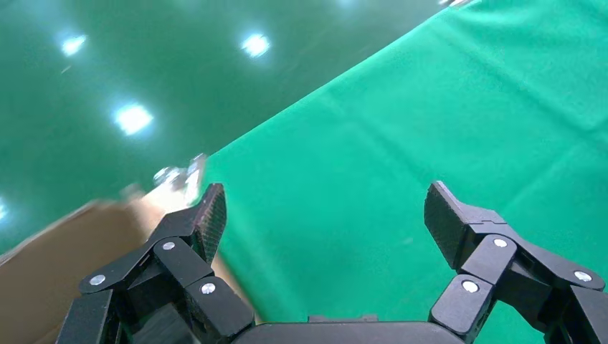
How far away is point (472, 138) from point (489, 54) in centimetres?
19.3

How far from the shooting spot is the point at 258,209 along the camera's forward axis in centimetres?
48.2

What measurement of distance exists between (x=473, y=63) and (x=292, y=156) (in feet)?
1.27

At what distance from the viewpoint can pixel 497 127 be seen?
53.2 cm

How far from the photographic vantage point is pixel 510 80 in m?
0.57

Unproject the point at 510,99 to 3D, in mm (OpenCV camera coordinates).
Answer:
(368, -137, 553)

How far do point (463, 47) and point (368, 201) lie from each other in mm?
366

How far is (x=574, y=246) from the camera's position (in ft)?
1.49

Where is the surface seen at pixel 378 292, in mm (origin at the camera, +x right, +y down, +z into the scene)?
(104, 164, 438)

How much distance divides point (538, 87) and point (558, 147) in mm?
124

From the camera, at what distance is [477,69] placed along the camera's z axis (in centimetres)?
57.5

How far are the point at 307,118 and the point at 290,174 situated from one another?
0.11 metres

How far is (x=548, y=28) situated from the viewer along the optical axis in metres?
0.62

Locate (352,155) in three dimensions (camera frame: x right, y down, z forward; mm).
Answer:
(78, -33, 512)

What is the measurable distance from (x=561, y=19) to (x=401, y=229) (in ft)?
1.85

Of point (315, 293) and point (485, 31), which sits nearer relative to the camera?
point (315, 293)

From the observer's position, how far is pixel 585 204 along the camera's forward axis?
18.77 inches

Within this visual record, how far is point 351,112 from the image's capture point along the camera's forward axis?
1.775ft

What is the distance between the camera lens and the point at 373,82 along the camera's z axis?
0.56m
